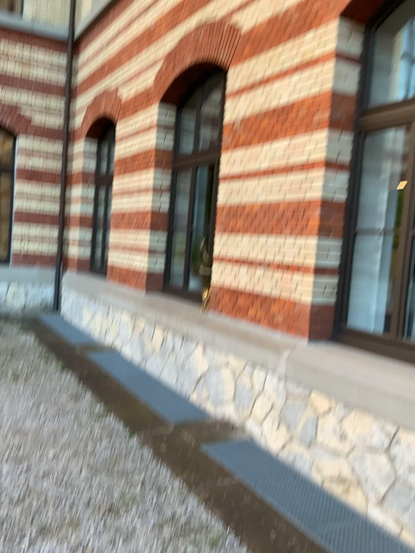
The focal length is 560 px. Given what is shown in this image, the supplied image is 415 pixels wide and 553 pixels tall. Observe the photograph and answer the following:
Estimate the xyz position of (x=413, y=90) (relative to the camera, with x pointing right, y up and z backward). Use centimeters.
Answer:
(136, 123, -378)

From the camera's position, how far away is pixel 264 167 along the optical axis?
15.7ft

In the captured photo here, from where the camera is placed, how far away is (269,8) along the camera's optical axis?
15.8 ft

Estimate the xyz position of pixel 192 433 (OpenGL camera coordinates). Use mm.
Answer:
(-115, -1225, -4377)

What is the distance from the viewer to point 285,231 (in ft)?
15.0

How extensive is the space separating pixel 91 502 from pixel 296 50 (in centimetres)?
366

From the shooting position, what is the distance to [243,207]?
5.02 m

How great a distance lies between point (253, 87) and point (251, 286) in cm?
175

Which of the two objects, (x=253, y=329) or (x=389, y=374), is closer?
(x=389, y=374)

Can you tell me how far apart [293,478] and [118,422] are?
1519 mm

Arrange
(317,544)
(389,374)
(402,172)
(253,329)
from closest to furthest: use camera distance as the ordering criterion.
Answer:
1. (317,544)
2. (389,374)
3. (402,172)
4. (253,329)

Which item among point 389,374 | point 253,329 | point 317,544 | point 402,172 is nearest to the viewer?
point 317,544

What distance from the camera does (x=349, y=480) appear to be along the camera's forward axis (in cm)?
366

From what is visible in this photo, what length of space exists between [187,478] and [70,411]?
1.44 metres

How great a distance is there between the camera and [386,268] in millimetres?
3985

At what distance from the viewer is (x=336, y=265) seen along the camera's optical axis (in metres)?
4.21

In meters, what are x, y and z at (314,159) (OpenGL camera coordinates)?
(0.81, 0.89, -4.30)

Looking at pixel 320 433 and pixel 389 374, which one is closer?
pixel 389 374

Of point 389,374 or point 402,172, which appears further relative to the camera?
point 402,172

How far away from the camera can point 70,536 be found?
113 inches

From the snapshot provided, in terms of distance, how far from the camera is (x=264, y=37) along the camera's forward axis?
4.86 m

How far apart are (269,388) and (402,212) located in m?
1.69

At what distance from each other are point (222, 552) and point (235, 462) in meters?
1.03
